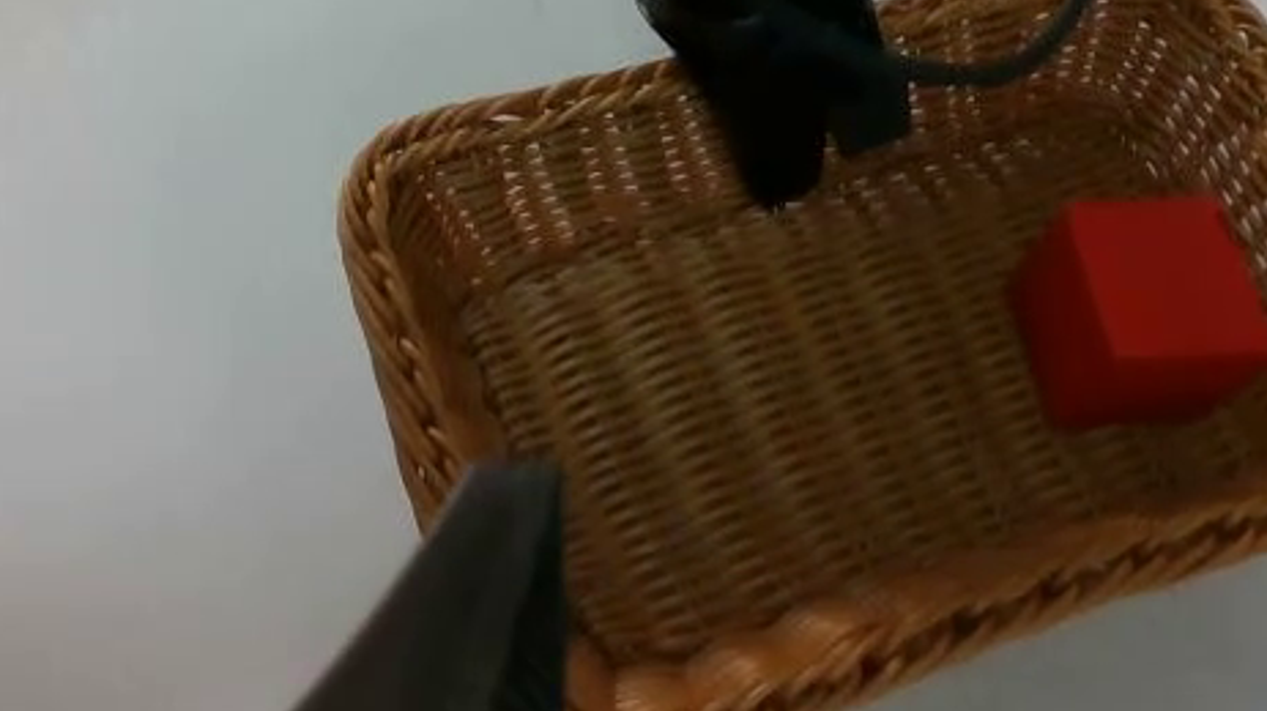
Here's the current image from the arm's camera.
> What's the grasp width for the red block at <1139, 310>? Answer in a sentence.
I'd put it at 6.8 centimetres.
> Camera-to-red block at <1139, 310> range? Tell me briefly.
Estimated at 46.3 centimetres.
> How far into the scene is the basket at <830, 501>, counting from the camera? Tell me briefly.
Close to 48.0 centimetres.
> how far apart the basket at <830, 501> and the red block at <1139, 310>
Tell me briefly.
Around 10.2 centimetres.
